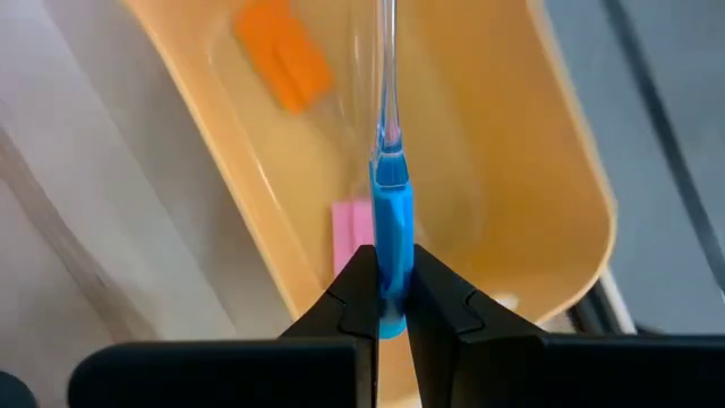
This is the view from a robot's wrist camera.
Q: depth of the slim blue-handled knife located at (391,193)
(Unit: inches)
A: ~3.4in
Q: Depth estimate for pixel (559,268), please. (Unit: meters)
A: ~0.162m
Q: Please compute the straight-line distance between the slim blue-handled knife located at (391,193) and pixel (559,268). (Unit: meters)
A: ~0.115m
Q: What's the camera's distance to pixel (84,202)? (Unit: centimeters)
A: ~18.6cm
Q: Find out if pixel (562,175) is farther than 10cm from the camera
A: yes
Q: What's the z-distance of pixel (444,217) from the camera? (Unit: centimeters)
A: ~21.8cm
